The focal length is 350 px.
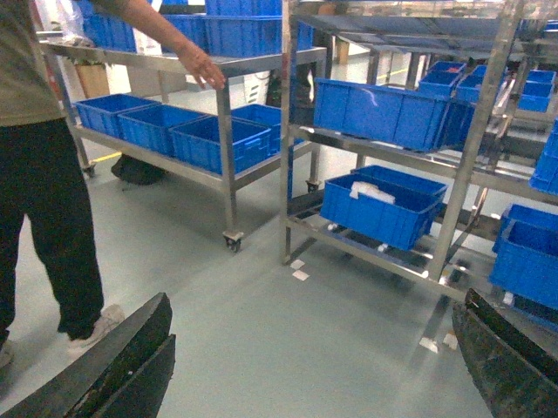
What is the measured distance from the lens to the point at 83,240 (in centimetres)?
107.3

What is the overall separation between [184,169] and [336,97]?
0.864 metres

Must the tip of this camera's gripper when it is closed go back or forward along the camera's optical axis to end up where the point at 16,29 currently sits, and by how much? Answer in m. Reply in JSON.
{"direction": "forward", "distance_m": 0.688}

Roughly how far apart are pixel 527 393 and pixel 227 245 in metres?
1.751

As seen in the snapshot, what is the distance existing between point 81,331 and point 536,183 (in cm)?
143.1

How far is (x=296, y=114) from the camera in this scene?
4.449 ft

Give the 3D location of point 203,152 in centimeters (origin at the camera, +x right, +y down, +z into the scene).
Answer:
(-39.2, -30.9, 166.5)

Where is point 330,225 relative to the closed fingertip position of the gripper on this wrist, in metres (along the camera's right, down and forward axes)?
(0.184, 0.009, 1.445)

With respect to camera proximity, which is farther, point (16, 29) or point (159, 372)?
point (16, 29)

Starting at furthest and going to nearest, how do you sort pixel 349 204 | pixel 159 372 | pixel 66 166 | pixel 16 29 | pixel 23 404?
pixel 349 204
pixel 66 166
pixel 16 29
pixel 159 372
pixel 23 404

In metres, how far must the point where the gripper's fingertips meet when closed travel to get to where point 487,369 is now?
0.047

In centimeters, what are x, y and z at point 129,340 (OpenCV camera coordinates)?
(-3.4, 2.7, 7.6)

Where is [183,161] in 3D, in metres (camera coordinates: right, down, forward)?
(-0.524, -0.288, 1.794)

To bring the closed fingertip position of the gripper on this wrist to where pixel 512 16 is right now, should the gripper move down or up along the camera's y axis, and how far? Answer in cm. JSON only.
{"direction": "up", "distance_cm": 49.5}

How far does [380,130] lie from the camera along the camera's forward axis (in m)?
1.172

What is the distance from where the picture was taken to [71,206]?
1.003 m

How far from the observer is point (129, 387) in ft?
0.254

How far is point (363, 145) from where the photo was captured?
1168mm

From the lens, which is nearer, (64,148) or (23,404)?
(23,404)

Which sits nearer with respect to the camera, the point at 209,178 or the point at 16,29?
the point at 16,29

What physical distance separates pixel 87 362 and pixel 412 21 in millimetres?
1170

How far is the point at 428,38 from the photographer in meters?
1.227

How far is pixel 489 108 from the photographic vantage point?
2.969ft

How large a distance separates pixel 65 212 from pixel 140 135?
103.9 centimetres

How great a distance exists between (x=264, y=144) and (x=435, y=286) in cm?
103.4

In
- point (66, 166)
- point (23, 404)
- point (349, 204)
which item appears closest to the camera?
point (23, 404)

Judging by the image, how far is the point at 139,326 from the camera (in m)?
0.081
